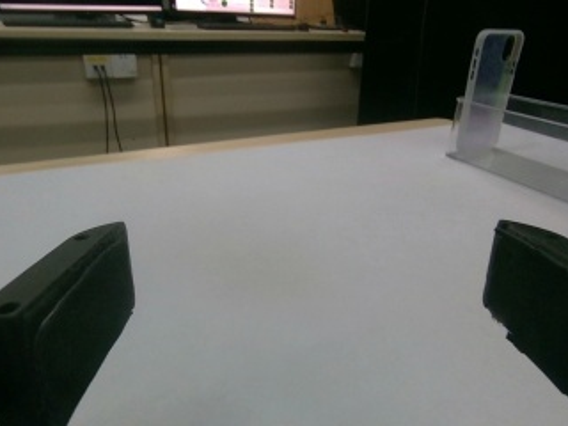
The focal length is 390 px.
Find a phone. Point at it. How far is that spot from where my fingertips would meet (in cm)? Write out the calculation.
Where the fingertips would meet: at (303, 239), depth ≈ 11.4 cm
Phone: at (496, 55), depth ≈ 45.7 cm
Forward = object depth − fingertip depth = 45.7 − 11.4 = 34.3 cm
Right of the fingertips ≈ 26.0 cm
Down from the fingertips ≈ -19.6 cm
Straight-line distance = √(forward² + right² + down²) = √(34.3² + 26.0² + (-19.6)²) = 47.3 cm
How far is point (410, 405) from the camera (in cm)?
18.3
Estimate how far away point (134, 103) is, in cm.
144.4
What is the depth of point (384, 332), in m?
0.224
